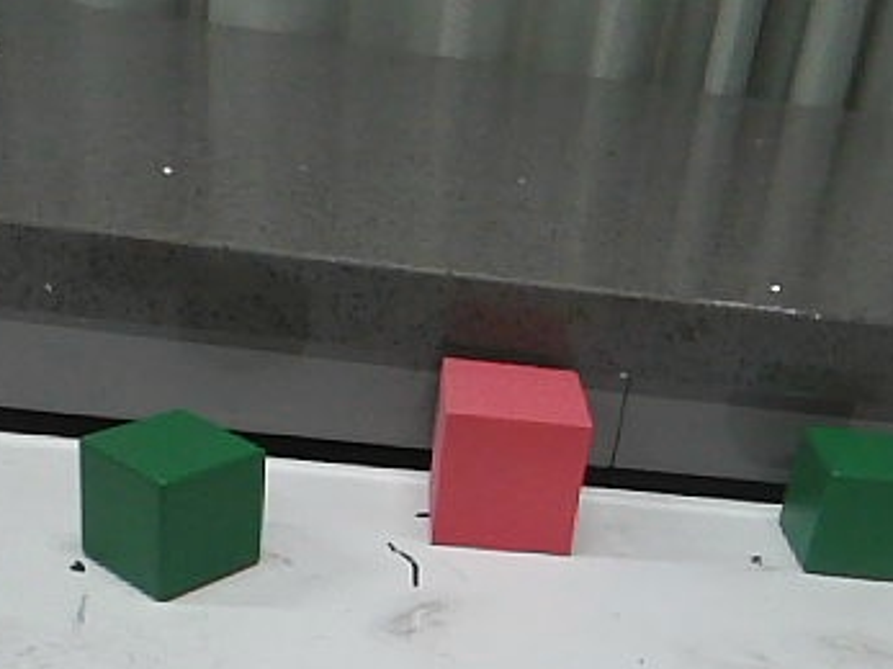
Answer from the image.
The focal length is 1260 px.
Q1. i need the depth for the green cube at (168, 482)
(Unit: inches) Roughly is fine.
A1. 17 inches

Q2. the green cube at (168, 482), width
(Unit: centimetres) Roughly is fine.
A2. 6 centimetres

